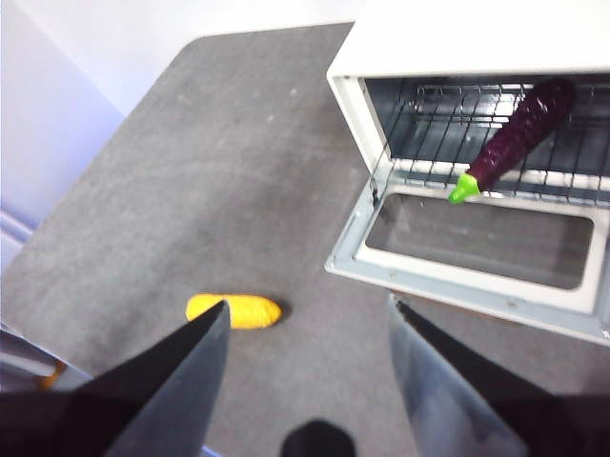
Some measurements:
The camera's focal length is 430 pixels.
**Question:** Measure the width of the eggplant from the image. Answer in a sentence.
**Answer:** The width of the eggplant is 1.4 inches.

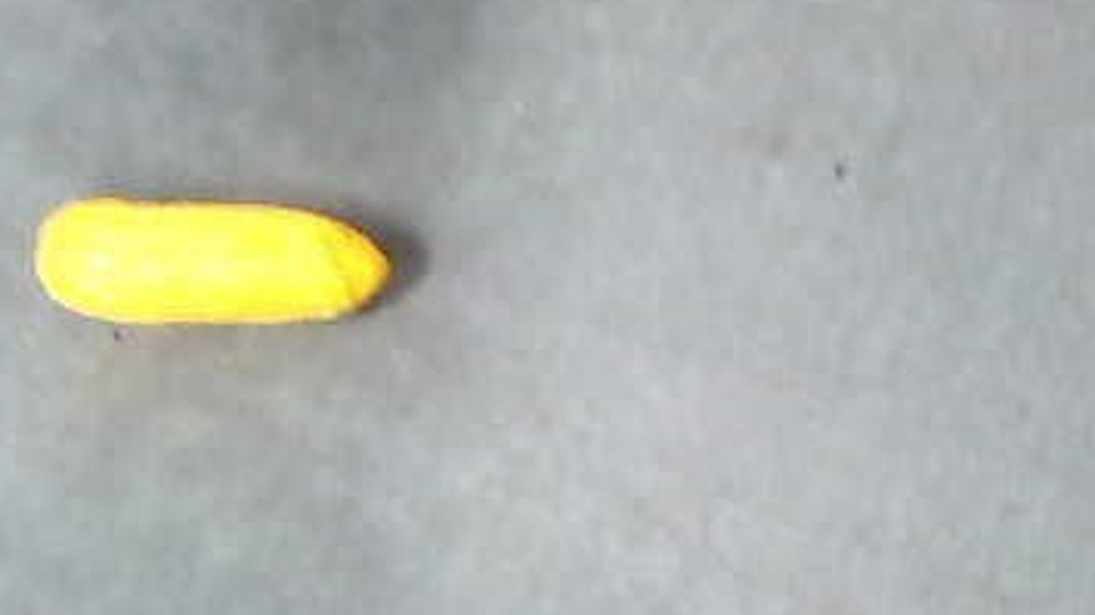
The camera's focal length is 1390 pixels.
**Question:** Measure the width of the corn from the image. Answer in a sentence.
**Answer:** The width of the corn is 1.6 inches.

